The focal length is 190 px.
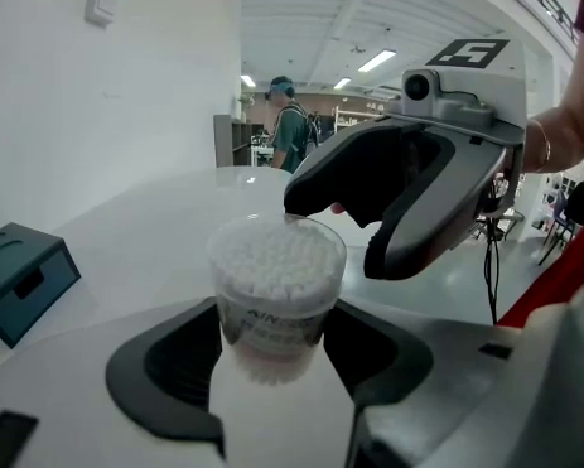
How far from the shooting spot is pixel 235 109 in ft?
5.51

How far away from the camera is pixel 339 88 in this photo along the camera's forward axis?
383.7cm

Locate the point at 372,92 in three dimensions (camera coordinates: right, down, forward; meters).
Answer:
(2.137, -3.469, 3.862)

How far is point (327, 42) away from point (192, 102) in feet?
10.76

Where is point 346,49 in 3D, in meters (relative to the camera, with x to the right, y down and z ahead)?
(1.124, -3.376, 2.547)

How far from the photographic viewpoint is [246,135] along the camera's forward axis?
177.6cm

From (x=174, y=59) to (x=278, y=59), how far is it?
154.85 inches

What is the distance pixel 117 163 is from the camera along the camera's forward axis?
0.44 meters

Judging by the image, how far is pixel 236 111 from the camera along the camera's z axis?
1.73 metres

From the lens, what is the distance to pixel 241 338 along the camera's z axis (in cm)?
7.6

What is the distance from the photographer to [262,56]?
2.92 metres

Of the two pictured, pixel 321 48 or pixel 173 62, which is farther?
pixel 321 48

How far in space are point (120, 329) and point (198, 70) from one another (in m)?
1.31

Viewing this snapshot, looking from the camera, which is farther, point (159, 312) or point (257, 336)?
point (159, 312)

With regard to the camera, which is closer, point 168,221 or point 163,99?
point 168,221

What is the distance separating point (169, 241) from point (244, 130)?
1701 millimetres

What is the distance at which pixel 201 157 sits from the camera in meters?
1.07
